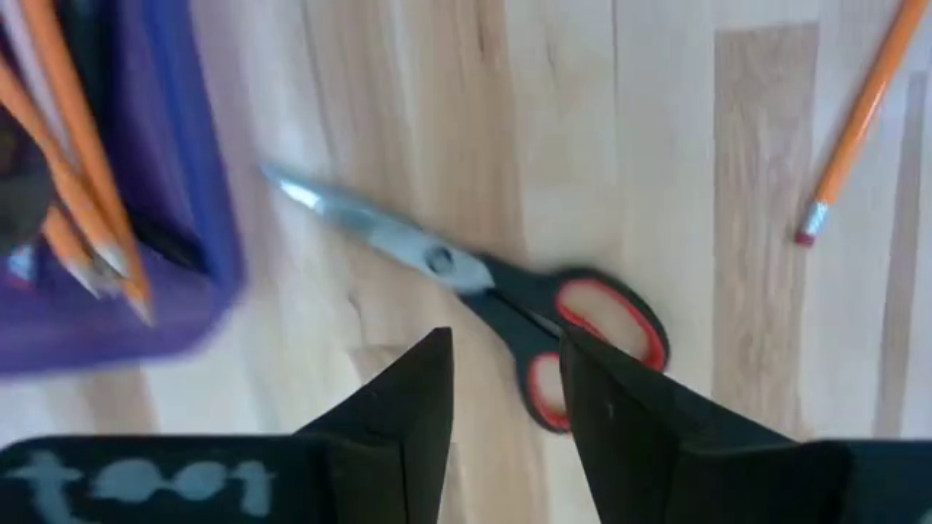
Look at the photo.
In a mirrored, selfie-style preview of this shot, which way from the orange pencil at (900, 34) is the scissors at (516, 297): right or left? right
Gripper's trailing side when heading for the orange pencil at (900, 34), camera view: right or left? left
